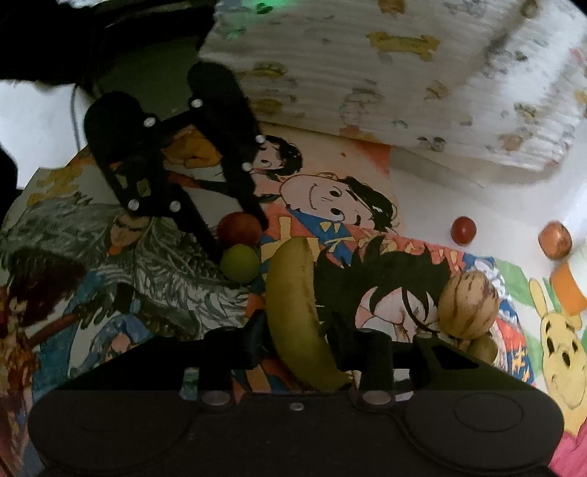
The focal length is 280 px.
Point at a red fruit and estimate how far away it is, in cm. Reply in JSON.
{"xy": [237, 227], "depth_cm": 18.5}
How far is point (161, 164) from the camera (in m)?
0.155
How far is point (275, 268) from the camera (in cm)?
16.5
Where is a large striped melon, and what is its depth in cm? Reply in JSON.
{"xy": [469, 300], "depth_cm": 16.3}
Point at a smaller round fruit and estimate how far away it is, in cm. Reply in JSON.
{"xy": [241, 262], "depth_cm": 17.4}
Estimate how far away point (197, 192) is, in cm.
23.1
